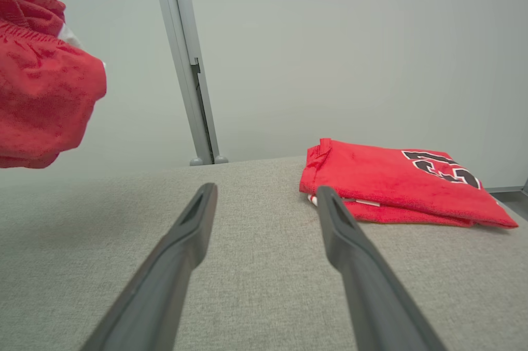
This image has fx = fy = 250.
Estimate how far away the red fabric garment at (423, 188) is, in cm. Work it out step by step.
True size ≈ 20.7 cm
Edges: (302, 174), (492, 197)
Apparent size = √((492 - 302)² + (197 - 174)²) = 191 px
Distance from the camera = focal length · true size / apparent size = 250 · 20.7 / 191 = 27.1 cm
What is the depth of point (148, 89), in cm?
61.2
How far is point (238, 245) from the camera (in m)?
0.247
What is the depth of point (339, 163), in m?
0.338
